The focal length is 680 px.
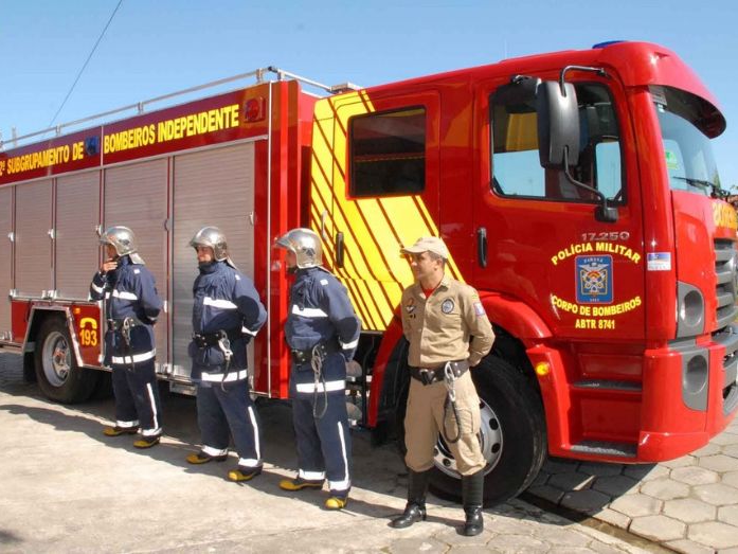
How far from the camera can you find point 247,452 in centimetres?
480

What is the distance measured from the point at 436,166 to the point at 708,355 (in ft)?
6.30

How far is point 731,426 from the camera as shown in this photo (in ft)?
20.0

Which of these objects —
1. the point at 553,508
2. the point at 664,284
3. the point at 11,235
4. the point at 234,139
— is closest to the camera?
the point at 664,284

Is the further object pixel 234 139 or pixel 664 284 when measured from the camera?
pixel 234 139

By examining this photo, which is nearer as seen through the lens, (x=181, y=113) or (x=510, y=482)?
(x=510, y=482)

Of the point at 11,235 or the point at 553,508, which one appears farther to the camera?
the point at 11,235

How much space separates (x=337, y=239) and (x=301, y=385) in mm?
1041

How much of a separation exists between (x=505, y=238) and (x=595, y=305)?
0.65 m

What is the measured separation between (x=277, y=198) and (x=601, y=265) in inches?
91.5

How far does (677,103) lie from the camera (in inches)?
157

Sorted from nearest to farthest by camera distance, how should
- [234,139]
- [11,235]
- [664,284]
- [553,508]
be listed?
[664,284] → [553,508] → [234,139] → [11,235]

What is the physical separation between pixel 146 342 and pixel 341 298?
2224mm

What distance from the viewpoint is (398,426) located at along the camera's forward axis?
4.39 m

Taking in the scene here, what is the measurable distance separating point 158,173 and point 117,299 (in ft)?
3.76

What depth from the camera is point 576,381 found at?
3854 mm

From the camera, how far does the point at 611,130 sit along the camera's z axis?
147 inches

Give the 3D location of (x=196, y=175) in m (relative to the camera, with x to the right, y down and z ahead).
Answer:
(-1.41, -0.83, 5.55)

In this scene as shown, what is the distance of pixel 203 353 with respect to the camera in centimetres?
478

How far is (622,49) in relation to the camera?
147 inches

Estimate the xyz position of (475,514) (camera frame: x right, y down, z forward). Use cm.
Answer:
(60, 132, 378)

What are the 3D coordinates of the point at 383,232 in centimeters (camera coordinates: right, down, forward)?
(10, -29, 451)

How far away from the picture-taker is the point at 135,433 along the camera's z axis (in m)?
6.03
